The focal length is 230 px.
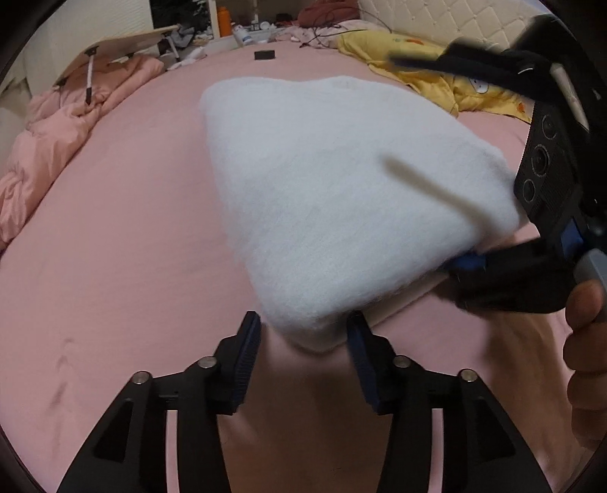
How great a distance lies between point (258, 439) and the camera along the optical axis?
0.315ft

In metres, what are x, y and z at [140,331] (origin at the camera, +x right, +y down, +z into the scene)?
(-0.113, 0.051, 0.127)

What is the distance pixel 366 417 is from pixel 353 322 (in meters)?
0.06

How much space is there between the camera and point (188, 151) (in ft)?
0.77

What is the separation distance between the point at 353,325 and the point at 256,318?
48 millimetres

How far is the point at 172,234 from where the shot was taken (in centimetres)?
16.9

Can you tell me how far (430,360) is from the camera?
0.12m

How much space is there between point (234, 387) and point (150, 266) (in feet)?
0.44

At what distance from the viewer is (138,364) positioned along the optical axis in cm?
11.5

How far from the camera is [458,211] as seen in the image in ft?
0.29

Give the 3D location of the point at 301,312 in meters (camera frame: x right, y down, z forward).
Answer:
(-0.001, 0.020, 0.084)

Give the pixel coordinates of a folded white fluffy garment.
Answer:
(342,197)

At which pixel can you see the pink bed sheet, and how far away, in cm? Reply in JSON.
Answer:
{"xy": [114, 235], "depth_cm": 17.3}

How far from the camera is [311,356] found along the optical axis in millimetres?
121

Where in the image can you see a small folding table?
(121, 45)

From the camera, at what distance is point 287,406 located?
0.11m

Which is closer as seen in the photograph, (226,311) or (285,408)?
(285,408)

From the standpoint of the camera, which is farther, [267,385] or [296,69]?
[296,69]

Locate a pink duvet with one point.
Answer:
(57, 125)

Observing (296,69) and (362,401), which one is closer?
(362,401)

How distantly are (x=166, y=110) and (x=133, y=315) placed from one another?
426mm

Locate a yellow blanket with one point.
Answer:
(382, 49)
